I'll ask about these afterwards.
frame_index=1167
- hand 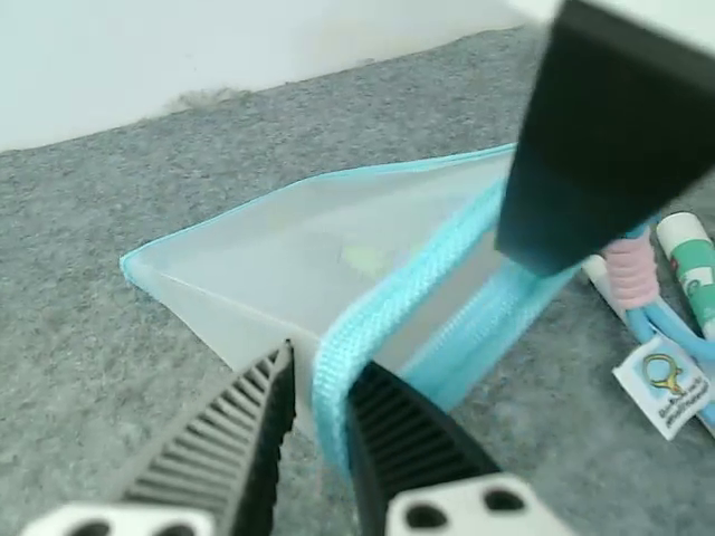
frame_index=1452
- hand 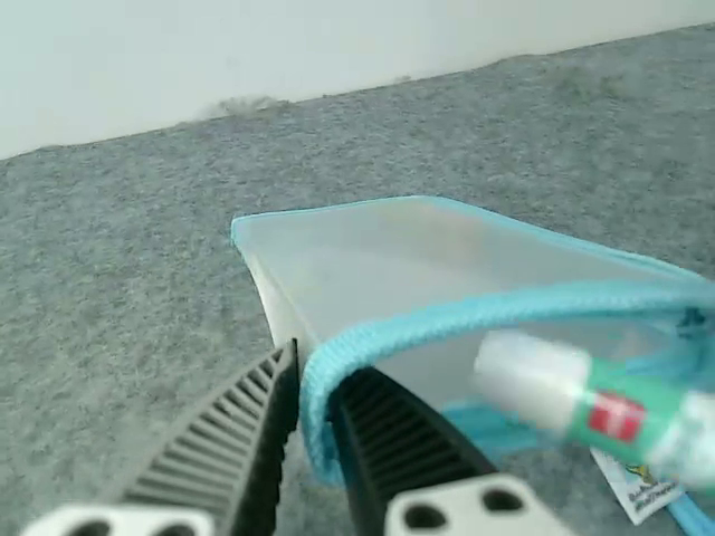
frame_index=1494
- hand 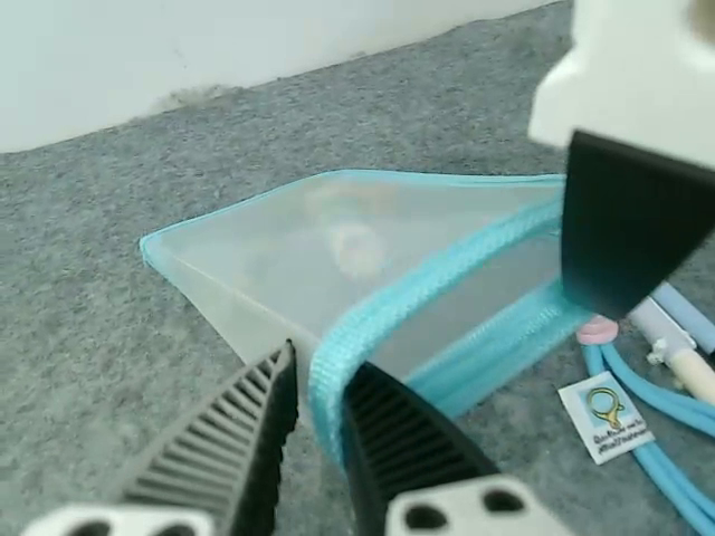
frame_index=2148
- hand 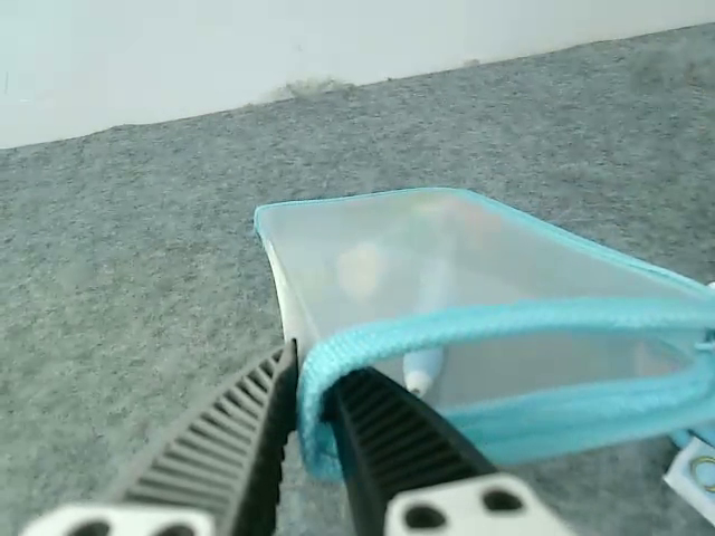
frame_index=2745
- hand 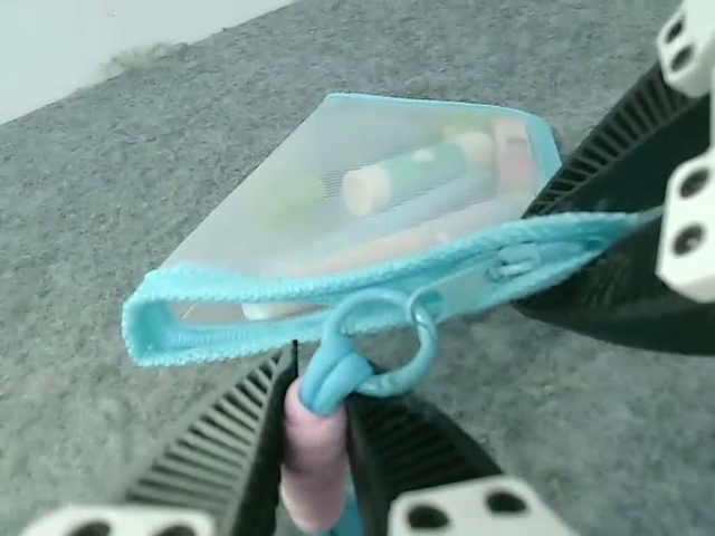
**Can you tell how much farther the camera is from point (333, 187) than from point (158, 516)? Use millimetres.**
171 mm

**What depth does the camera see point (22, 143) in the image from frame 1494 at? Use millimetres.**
360 mm

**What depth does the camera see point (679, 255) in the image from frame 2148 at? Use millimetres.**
245 mm

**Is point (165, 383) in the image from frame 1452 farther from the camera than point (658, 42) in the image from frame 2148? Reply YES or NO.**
NO

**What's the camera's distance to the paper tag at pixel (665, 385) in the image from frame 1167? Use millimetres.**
196 mm

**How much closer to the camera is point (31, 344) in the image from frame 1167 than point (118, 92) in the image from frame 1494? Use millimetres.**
128 mm

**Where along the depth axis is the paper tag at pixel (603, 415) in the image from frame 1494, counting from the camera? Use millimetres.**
187 mm

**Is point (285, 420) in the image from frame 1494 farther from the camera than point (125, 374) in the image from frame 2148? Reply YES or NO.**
NO

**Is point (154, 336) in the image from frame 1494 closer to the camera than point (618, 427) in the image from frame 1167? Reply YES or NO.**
NO

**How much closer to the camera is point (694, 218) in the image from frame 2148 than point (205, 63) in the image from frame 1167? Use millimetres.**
120 mm

